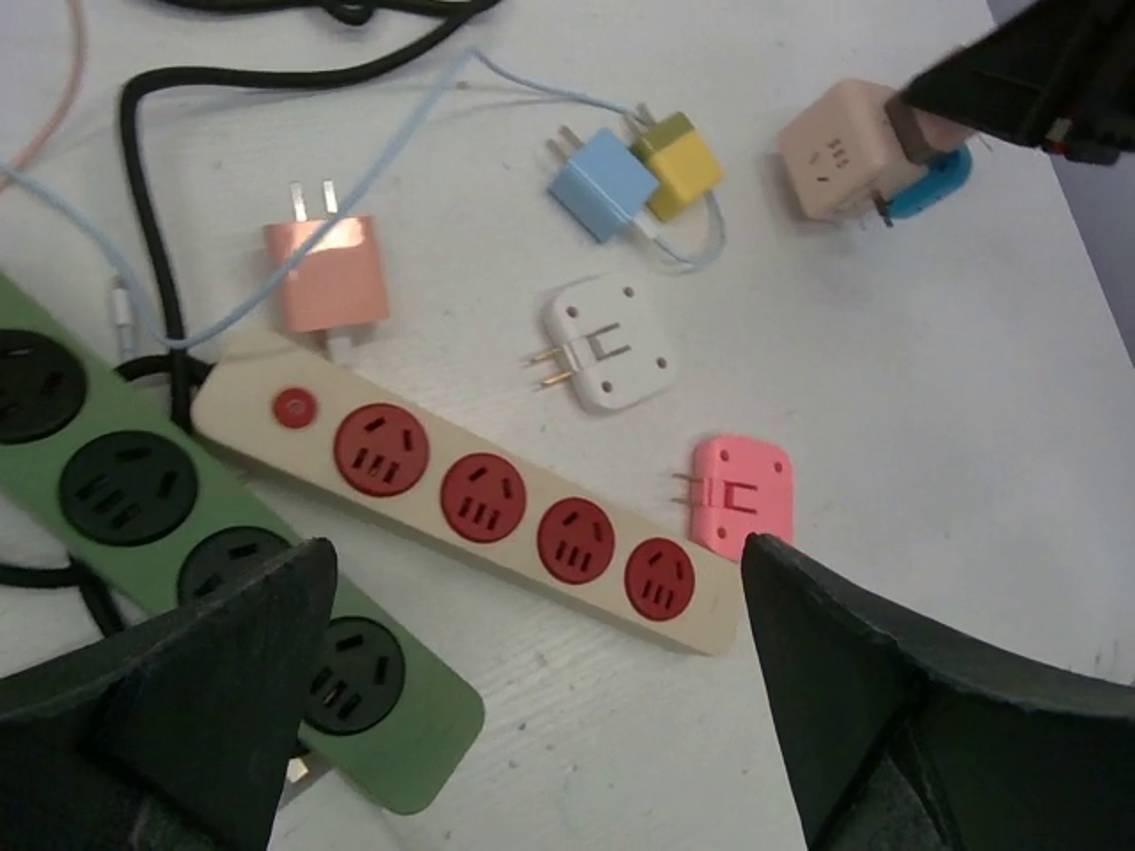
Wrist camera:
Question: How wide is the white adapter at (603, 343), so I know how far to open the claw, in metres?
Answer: 0.057 m

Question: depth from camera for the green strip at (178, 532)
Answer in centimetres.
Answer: 21.3 cm

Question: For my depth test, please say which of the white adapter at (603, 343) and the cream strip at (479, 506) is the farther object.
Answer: the white adapter

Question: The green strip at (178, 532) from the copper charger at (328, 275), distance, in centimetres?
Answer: 11.2 cm

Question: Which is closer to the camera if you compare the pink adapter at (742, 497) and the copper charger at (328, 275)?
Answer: the copper charger

